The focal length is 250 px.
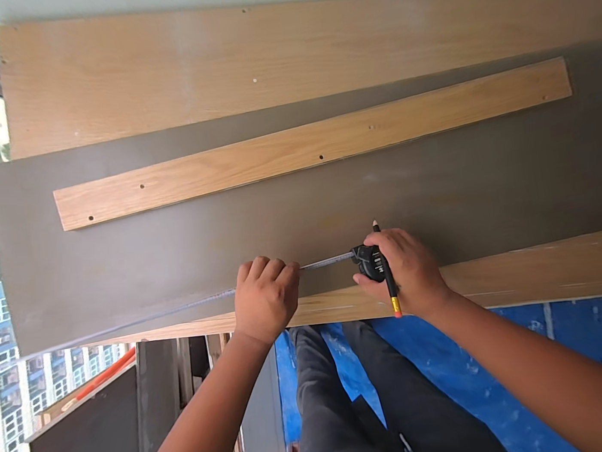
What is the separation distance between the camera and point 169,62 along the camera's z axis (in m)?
0.473

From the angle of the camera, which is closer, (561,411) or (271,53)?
(561,411)

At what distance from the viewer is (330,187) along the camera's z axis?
512 mm

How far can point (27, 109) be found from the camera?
18.59 inches

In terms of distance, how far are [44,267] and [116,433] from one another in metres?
0.480

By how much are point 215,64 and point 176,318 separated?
475 millimetres

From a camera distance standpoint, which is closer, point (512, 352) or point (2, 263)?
point (512, 352)

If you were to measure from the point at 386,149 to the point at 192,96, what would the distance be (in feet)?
1.231

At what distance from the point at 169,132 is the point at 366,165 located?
1.221ft

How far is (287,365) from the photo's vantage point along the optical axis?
1.089 metres

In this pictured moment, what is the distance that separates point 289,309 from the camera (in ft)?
1.211

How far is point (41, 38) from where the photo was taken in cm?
46.3

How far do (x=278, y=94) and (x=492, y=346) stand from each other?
0.512 m

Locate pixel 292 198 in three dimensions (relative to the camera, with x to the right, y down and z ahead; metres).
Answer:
(-0.017, -0.057, 0.521)

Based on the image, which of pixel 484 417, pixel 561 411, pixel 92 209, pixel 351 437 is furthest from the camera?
pixel 484 417

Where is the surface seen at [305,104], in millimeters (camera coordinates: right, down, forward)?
(9, -233, 489)

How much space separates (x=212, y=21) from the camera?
46.5 cm

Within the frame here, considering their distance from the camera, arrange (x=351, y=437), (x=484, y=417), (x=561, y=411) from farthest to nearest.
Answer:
1. (x=484, y=417)
2. (x=351, y=437)
3. (x=561, y=411)

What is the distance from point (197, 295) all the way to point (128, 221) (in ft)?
0.626

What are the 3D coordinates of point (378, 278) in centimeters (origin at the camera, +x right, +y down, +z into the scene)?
(12.1, 8.1, 39.6)

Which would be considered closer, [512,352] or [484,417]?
[512,352]

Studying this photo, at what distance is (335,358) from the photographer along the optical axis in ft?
3.684

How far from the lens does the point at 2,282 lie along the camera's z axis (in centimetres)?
46.2
